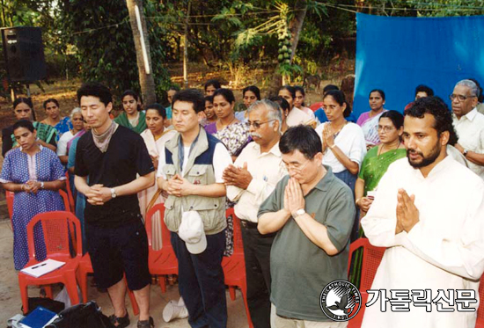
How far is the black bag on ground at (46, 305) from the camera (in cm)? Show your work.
Opposite edges: (28, 305), (64, 305)
Physical size ≈ 30.1 cm
Size in the image = 64 - 28 = 36 px
Focal length ≈ 410 px
Depth = focal length · physical size / size in the image = 410 · 30.1 / 36 = 342.8 cm
